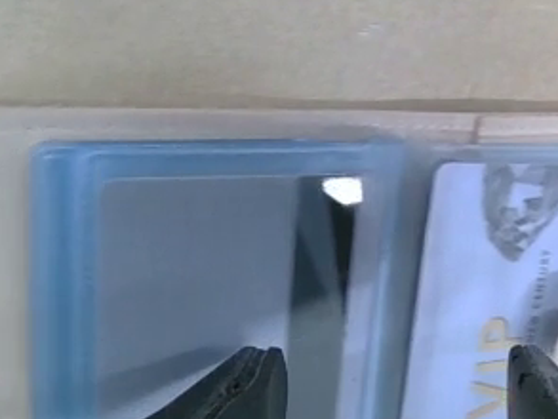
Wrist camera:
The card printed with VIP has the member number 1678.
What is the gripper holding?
The gripper doesn't appear to be holding anything.

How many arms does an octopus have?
Eight arms

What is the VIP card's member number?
The VIP card's member number is 1678.

how far away is the pale card printed VIP at column 486, row 317 from the camera in this shot
Report lengths in millimetres.
181 millimetres.

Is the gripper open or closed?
The gripper is open, with its two dark fingers spread apart.

Camera-to-spot at column 551, row 155 range? Report lengths in millimetres.
180 millimetres.

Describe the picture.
Two dark gripper fingers reach in at the bottom over a light brown surface, where a grey card with a dark stripe in a clear bluish holder lies beside a whitish card printed with VIP and a portrait.

